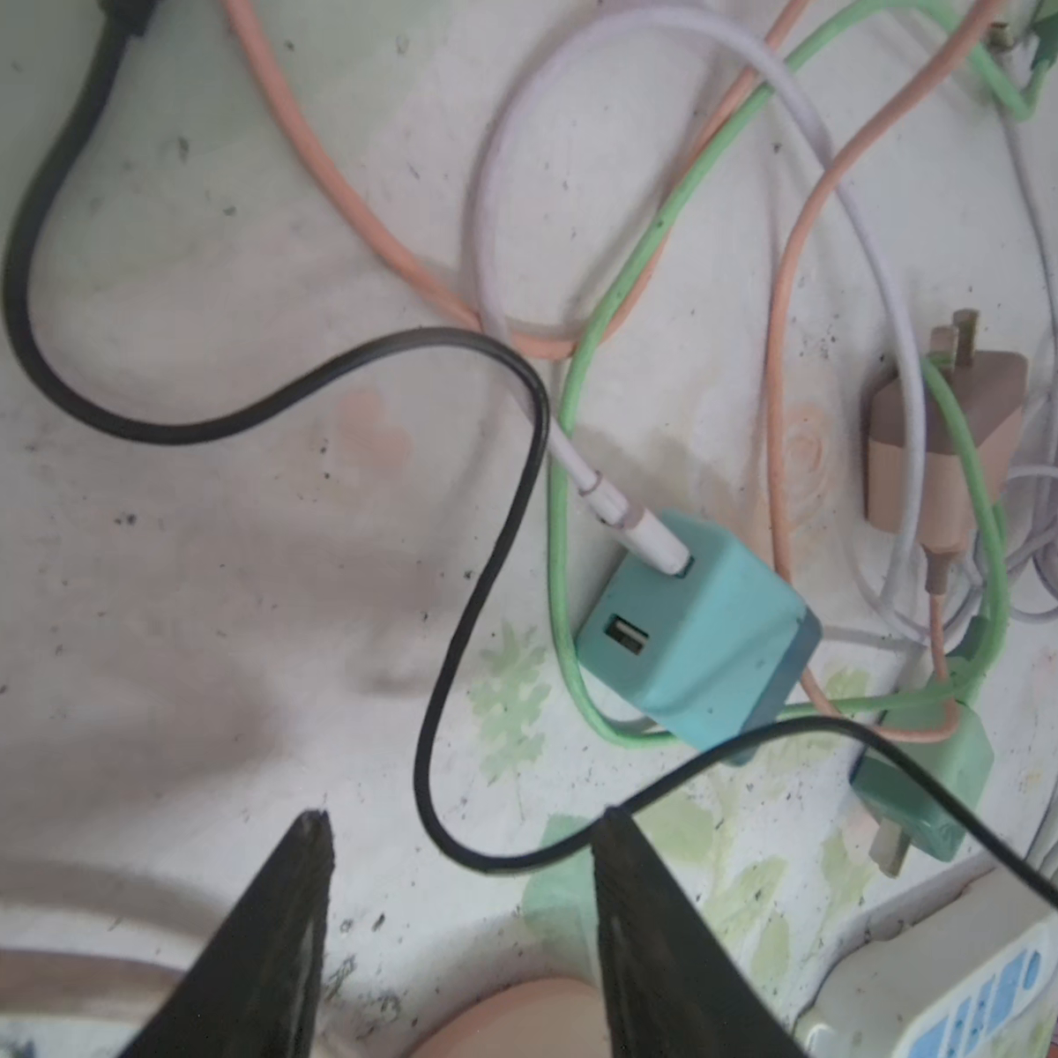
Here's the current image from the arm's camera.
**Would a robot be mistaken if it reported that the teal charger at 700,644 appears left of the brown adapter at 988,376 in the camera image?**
no

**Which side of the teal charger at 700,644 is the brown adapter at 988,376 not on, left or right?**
left

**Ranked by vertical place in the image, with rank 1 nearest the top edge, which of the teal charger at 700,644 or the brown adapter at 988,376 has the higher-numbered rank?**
the teal charger

